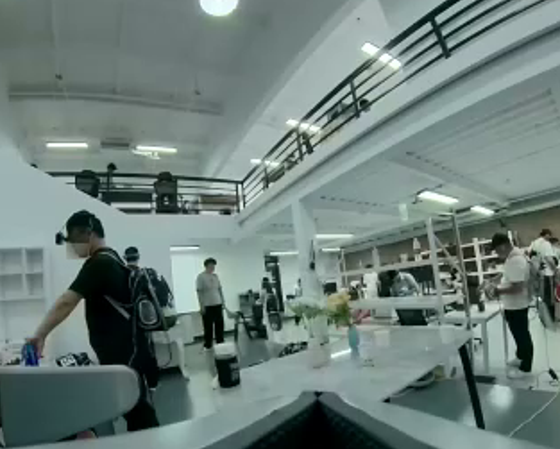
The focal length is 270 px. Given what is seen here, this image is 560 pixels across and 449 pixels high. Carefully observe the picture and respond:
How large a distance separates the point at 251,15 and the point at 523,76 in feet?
14.61

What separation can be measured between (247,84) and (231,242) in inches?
139.63

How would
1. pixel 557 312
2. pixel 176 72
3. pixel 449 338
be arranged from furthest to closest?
pixel 176 72 → pixel 557 312 → pixel 449 338

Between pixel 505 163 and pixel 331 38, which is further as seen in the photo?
pixel 331 38

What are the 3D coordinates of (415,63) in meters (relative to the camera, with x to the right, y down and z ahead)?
(1.399, -1.800, 2.542)

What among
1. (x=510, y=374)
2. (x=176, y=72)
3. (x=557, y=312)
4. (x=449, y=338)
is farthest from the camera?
(x=176, y=72)

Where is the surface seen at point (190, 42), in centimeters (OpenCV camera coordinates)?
(-177.2, -350.8, 479.2)

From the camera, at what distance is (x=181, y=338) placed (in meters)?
3.36

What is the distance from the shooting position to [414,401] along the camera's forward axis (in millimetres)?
1710

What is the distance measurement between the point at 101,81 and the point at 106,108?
0.74 meters

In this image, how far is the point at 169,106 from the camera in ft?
20.83

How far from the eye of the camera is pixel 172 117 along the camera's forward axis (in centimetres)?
673.4

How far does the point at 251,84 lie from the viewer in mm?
5869

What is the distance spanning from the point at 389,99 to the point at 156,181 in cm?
492.9

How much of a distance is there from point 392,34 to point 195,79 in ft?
14.53

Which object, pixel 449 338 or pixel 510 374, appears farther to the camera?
pixel 510 374

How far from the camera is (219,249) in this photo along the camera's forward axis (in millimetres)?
5947

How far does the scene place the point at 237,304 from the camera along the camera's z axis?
5.83 meters

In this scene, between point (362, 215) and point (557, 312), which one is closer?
point (557, 312)

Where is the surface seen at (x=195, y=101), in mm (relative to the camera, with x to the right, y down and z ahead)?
(-2109, -3067, 6541)

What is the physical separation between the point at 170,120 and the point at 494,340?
8.35 metres

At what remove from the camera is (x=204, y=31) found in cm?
458.9

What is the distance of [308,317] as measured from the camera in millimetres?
1063
